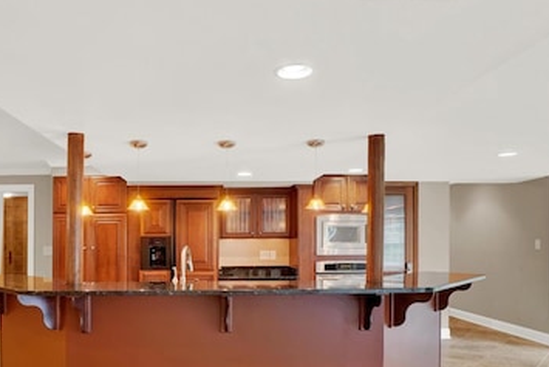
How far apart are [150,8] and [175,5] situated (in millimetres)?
97

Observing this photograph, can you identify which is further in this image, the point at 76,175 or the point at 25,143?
the point at 25,143

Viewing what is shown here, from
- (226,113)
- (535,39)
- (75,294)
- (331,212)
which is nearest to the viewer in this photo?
(535,39)

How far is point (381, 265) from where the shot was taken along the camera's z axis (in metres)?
3.35

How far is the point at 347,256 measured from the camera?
20.1 feet

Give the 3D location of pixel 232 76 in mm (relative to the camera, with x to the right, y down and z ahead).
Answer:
(-233, -549, 2400)

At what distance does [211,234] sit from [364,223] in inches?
82.7

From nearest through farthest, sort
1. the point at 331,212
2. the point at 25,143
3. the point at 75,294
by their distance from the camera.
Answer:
1. the point at 75,294
2. the point at 25,143
3. the point at 331,212

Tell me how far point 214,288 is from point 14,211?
6.00 meters

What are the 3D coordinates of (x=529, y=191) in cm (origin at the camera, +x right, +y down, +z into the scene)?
(355, 16, 670)

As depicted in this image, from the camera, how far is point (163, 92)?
2.59m

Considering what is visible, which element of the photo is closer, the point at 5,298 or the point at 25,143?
the point at 5,298

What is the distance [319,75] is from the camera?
7.95ft

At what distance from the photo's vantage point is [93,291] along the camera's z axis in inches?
99.6

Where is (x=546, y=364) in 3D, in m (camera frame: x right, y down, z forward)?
(3.01, 2.04, 5.07)

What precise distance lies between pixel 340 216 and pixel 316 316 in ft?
10.8

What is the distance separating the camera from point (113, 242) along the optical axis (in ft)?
17.8

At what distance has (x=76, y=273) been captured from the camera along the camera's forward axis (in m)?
3.05

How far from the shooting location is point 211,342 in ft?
9.41

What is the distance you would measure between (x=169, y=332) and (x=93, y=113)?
1.56m

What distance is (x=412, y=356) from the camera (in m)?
3.47

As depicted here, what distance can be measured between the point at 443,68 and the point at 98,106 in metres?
1.99

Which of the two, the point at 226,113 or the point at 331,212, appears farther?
the point at 331,212
